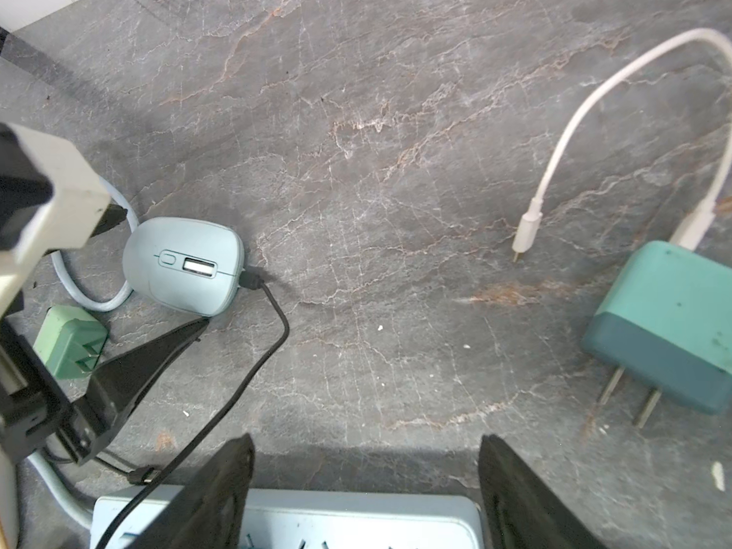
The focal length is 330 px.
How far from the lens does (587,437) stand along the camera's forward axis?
0.470 ft

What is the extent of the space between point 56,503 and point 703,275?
1.390 feet

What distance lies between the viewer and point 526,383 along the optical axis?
0.508ft

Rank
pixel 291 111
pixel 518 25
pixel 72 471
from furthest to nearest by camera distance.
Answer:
pixel 72 471
pixel 291 111
pixel 518 25

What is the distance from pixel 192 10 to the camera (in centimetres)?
30.9

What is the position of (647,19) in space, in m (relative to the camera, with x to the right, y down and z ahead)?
(0.139, -0.118, 0.160)

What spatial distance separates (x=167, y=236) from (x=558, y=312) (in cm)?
23.2

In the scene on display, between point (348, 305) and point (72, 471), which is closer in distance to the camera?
point (348, 305)

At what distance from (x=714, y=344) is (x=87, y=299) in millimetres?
399

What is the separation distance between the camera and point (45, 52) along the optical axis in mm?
418

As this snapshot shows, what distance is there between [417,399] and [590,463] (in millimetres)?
76

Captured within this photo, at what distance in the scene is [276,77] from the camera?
0.822 feet

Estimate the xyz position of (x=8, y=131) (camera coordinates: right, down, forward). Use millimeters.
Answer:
(-116, -44, 106)

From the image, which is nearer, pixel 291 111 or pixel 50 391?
pixel 50 391

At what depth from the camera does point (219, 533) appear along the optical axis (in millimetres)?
80

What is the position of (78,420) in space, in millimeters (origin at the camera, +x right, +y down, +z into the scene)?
(-133, 63, 155)

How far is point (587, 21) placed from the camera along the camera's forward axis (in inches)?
6.72

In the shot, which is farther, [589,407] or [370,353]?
[370,353]

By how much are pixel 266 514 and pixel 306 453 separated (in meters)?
0.034

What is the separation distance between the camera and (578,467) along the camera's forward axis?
143 mm

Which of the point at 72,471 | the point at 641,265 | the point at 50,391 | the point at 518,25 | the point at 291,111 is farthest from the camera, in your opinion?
the point at 72,471

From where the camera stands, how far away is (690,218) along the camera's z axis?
0.130 m

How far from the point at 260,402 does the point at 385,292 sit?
4.02 inches
